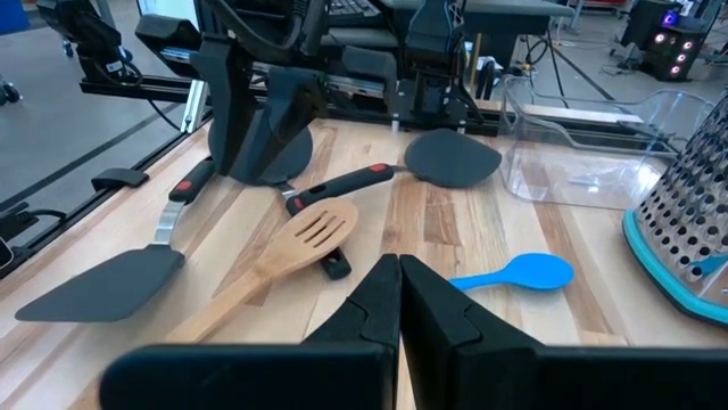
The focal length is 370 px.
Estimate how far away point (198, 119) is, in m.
0.58
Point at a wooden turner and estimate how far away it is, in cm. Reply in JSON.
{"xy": [314, 232], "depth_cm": 35.3}
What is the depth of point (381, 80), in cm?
23.8
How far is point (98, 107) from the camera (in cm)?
278.2
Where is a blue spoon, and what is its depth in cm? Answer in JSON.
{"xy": [537, 271], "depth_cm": 34.0}
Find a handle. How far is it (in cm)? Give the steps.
Pixel: (375, 174)
Endpoints: (287, 204), (392, 168)
Apparent size = √((392 − 287)² + (204 − 168)²) = 111 px
Actual size ≈ 12.8 cm
Distance from the camera = focal length × actual size / apparent size = 370 × 12.8 / 111 = 42.7 cm
